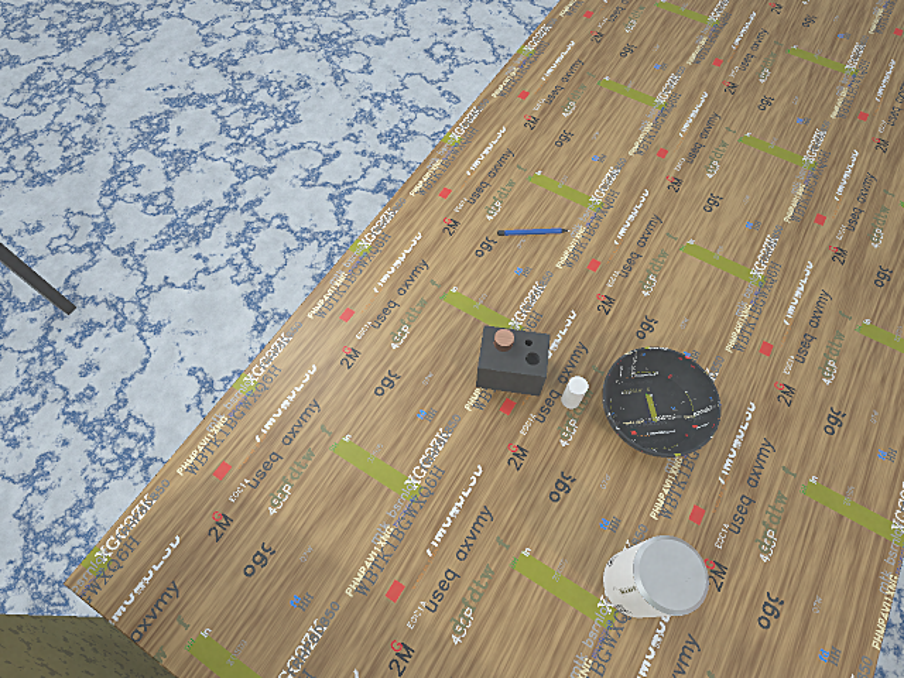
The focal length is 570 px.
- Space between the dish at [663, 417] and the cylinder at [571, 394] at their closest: 2 cm
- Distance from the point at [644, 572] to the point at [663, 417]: 23 cm
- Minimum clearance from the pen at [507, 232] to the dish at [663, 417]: 21 cm
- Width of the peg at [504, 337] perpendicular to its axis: 2 cm
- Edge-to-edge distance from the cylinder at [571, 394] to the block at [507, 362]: 3 cm
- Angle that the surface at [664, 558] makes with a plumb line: 90°
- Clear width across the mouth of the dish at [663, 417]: 13 cm
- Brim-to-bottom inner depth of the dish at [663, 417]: 4 cm
